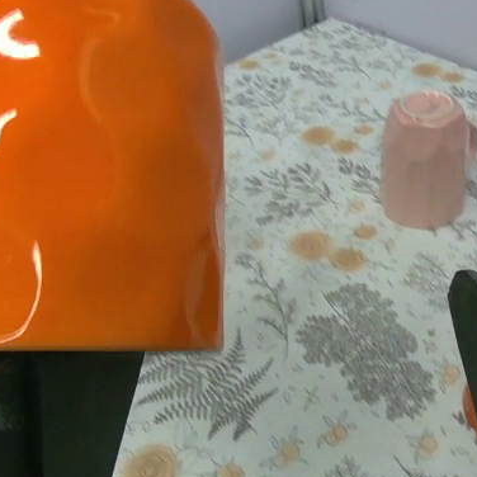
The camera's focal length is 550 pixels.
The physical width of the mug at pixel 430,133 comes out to 77 millimeters.
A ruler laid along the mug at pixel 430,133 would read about 126 millimeters.
